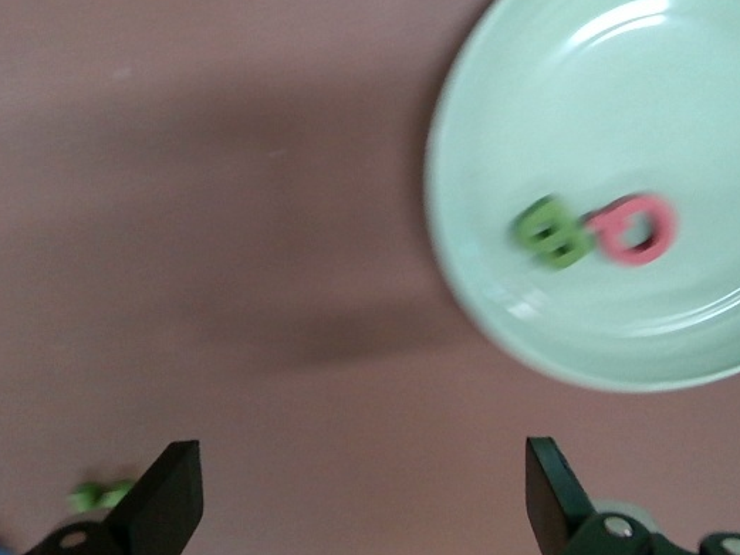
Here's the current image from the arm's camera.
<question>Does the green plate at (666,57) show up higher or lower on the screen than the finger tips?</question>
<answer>higher</answer>
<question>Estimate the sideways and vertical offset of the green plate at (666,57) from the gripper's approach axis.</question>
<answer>right by 12.0 cm, then up by 12.9 cm</answer>
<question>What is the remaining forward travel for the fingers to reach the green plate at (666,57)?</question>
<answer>7.2 cm</answer>
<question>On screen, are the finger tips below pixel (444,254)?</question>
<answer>yes</answer>
